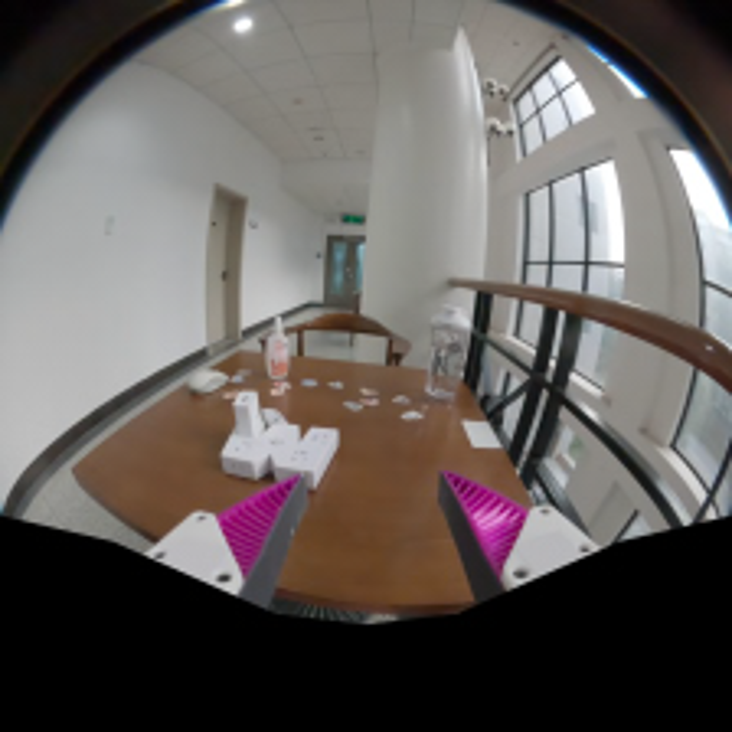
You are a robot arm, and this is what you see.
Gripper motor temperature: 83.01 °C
Is it the brown wooden table at (367,491) or the bottle at (279,354) that's farther from the camera? Tell me briefly. Probably the bottle.
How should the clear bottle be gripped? Gently around its sides, keeping it upright.
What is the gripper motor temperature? 83.01 °C
Now find how far point (508,478) is from the point at (482,432). I need it in millimetres. Tell me briefly. About 141 mm, straight-line.
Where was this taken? It was taken indoors, at a table in a bright white-walled hallway beside a railing and tall windows.
Where along the depth axis is the point at (482,432), counting from the camera? I need it in millimetres. Tell me briefly. The point at (482,432) sits about 502 mm away.
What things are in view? There are white boxes, a clear bottle, a pump bottle with a pinkish label, small scattered flat pieces, a white rounded object, a white square, a table and a wooden chair.
